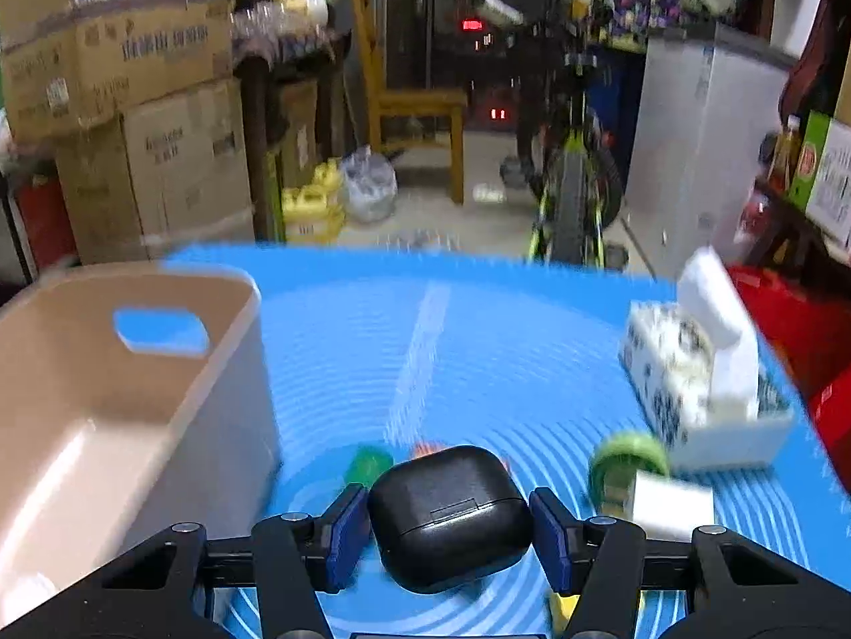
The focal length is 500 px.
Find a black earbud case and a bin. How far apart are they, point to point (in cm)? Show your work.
Black earbud case: pixel (451, 527), depth ≈ 12.0 cm
Bin: pixel (54, 423), depth ≈ 28.4 cm
Difference in the image plane ≈ 29.5 cm
Depth difference = 28.4 − 12.0 = 16.4 cm
Distance = √(difference in the image plane² + depth difference²) = √(29.5² + 16.4²) = 33.8 cm
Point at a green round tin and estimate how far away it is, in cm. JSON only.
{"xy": [628, 460], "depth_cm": 26.4}
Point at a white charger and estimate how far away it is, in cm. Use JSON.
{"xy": [672, 506], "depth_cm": 23.1}
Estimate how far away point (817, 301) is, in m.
0.826
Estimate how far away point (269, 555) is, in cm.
8.0
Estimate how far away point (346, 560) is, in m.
0.102
